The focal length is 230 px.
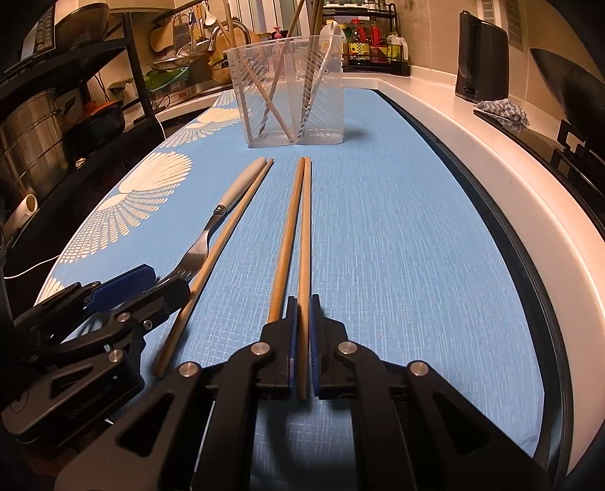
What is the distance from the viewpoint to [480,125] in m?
0.207

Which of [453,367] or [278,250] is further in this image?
[278,250]

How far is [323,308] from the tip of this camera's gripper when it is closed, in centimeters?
1.1

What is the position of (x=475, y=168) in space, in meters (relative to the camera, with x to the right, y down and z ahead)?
(0.176, -0.081, 0.177)

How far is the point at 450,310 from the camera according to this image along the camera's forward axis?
0.374 ft

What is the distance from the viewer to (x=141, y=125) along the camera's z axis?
611 millimetres

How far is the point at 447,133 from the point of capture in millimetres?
223

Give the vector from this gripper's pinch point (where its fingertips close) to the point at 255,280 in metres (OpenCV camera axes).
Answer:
(-0.031, -0.016, 0.017)

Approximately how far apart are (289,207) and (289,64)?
0.648 feet

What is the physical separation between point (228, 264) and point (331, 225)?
0.269ft

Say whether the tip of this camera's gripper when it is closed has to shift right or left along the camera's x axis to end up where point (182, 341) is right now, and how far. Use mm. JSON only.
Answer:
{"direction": "left", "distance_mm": 73}

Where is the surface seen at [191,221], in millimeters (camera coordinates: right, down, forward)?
(-105, -25, 202)

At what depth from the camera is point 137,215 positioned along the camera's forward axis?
8.99 inches

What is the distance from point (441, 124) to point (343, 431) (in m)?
0.334

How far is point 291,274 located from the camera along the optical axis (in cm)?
14.7

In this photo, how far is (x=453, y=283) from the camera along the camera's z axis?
0.125m

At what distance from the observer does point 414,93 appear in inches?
13.51

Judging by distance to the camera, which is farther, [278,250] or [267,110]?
[267,110]

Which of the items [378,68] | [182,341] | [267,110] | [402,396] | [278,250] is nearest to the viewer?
[402,396]

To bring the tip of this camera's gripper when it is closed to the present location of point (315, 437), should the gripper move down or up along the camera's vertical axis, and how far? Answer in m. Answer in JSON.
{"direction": "down", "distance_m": 0.050}

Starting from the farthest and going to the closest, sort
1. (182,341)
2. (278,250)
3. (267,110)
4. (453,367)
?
(267,110) → (278,250) → (182,341) → (453,367)

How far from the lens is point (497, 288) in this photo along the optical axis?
11.5 centimetres

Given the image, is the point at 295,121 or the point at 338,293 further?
the point at 295,121

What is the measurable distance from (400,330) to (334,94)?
0.917ft

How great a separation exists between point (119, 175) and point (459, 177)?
100.8cm

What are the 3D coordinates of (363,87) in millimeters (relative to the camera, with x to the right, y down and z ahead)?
(188, -490, 567)

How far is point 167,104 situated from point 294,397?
117.2 cm
